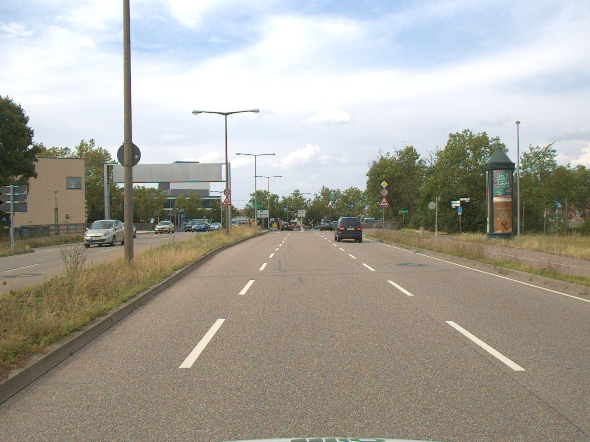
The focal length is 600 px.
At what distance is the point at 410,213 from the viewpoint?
3094 inches

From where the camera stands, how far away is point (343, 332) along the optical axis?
321 inches

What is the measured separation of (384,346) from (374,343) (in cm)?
19

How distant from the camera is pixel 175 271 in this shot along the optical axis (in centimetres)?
1552

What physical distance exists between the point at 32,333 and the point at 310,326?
3.68 meters

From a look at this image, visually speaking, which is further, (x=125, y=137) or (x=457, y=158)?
(x=457, y=158)

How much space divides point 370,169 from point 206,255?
5435 centimetres

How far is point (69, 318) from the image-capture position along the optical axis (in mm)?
7574

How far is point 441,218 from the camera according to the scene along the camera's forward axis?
65.0 meters

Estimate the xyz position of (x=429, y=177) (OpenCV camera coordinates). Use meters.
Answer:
(15.72, -4.86, 69.03)

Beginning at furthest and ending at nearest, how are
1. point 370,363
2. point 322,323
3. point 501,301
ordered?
point 501,301, point 322,323, point 370,363

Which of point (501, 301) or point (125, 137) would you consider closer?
point (501, 301)

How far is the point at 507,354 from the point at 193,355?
3.58 meters

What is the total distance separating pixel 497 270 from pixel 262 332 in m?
12.1

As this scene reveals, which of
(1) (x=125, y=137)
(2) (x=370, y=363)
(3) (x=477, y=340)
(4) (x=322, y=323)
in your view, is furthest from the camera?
(1) (x=125, y=137)

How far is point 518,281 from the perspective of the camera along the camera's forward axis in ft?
49.6

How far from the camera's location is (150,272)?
13.4m

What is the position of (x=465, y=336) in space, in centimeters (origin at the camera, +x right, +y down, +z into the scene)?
(227, 147, 788)

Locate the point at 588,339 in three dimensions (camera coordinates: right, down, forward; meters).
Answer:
(3.86, 1.49, 7.75)

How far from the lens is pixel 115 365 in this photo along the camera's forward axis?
20.4 feet

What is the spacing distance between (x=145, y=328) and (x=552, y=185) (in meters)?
57.7

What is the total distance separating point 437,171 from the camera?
71525 millimetres

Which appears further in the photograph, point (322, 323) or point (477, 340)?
point (322, 323)
